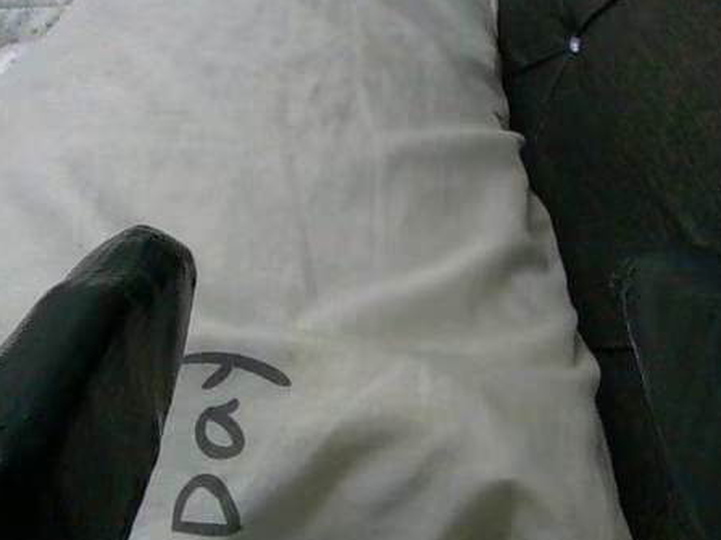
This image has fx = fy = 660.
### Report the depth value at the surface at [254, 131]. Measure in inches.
The depth of the surface at [254, 131] is 11.4 in.

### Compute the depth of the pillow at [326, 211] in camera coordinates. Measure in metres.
Along the camera's viewing axis, the pillow at [326, 211] is 0.270 m out.

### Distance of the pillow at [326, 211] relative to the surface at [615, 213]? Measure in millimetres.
The actual distance between the surface at [615, 213] and the pillow at [326, 211] is close to 209 mm.

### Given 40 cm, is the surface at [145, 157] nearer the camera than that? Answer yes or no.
Yes.

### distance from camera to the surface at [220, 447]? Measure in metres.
The surface at [220, 447] appears at a camera distance of 0.212 m.

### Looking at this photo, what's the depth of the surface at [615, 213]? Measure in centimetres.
Measured from the camera, the surface at [615, 213] is 39.4 cm away.

